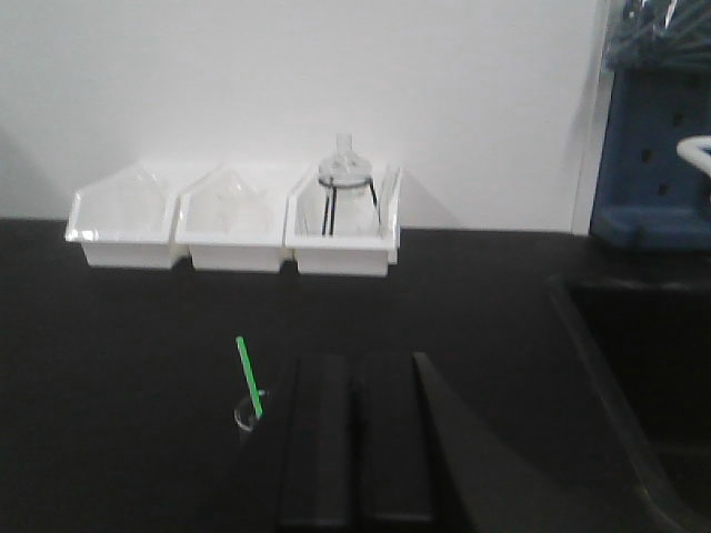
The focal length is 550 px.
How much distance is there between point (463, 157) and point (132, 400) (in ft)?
2.017

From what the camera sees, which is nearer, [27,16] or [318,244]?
[318,244]

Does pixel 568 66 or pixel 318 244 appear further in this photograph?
pixel 568 66

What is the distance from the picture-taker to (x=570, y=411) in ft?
1.658

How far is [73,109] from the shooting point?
947 mm

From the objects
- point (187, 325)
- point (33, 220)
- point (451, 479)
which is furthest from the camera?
point (33, 220)

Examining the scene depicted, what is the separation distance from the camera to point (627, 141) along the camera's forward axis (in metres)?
0.837

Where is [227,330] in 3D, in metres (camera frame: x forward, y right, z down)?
(0.646, -0.149, 0.095)

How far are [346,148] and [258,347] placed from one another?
0.315m

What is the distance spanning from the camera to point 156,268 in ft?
2.656

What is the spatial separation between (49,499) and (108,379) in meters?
0.155

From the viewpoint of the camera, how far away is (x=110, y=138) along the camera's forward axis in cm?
95.9

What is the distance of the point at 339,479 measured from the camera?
7.6cm

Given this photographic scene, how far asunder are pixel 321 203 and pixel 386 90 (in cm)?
21.3

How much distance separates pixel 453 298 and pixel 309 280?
20.0cm

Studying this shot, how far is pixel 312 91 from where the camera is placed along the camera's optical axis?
2.915 feet

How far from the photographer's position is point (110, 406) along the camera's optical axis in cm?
52.1

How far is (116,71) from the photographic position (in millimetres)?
914

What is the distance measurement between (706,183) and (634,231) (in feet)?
0.522

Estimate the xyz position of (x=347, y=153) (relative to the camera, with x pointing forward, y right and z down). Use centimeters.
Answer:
(77.6, -1.0, -13.5)

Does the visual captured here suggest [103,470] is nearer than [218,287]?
Yes

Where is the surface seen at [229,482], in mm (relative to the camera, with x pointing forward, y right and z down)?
(76, -17, 32)

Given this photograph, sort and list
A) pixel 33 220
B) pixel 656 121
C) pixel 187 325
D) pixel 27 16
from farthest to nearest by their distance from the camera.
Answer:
pixel 33 220 → pixel 27 16 → pixel 656 121 → pixel 187 325
